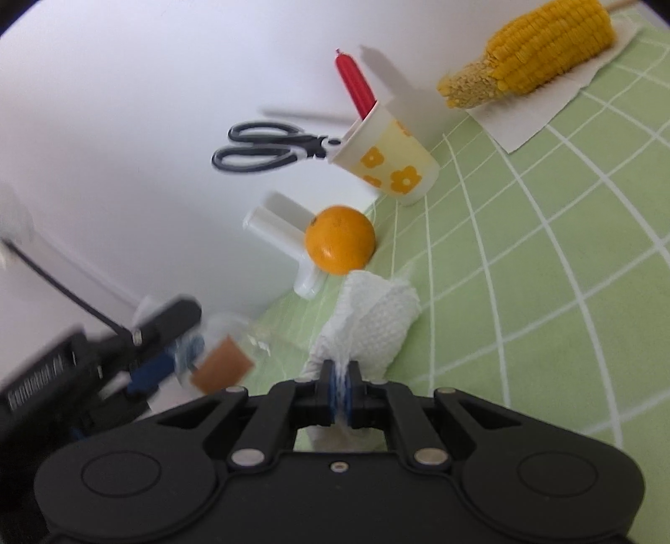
For the log: distance between the spot at <228, 195> and the paper towel at <373, 322> in mm? Leave out the unit.
309
How much distance separates the camera from the paper towel at <373, 322> in mm? Leave out the unit.
140
Estimate how far from the lens the spot at <506, 370> is. Report lengths in mm. Leave out the unit.
102
